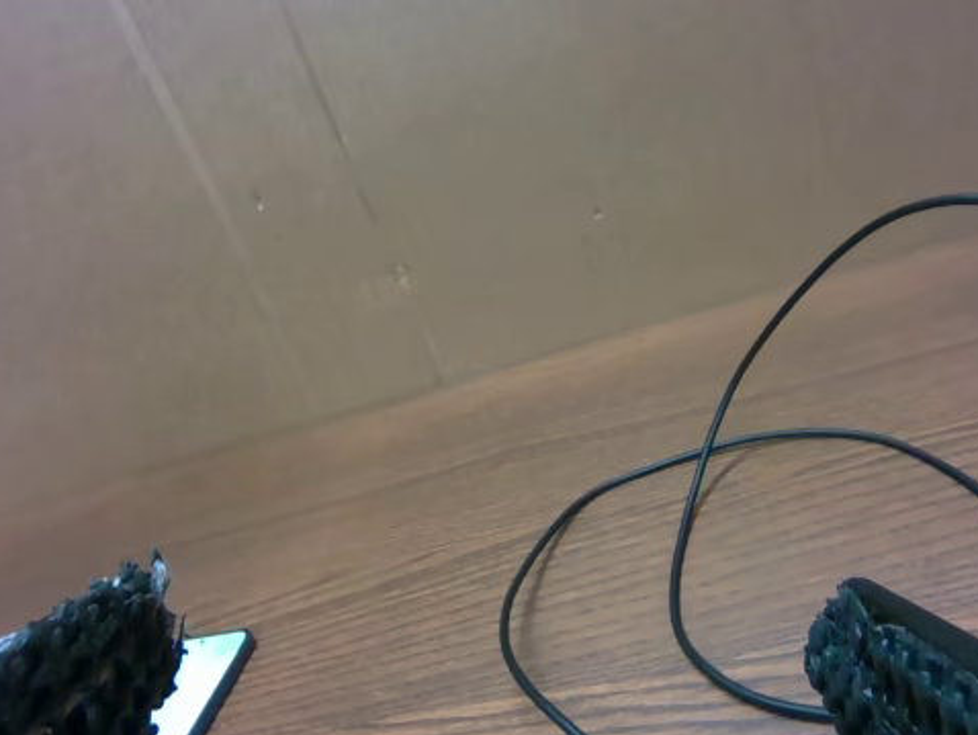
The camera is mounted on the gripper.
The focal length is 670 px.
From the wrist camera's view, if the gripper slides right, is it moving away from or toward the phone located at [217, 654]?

away from

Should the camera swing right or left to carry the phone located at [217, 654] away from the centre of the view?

right

